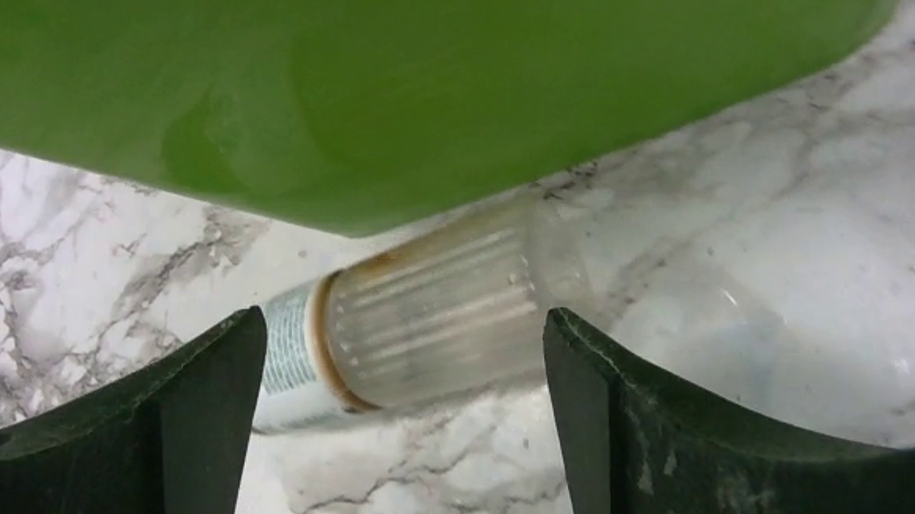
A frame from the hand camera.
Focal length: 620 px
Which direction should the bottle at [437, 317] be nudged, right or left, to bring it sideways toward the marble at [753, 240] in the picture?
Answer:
Right.
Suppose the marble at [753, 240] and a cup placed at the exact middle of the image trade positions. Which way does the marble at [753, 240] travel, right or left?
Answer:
Left.
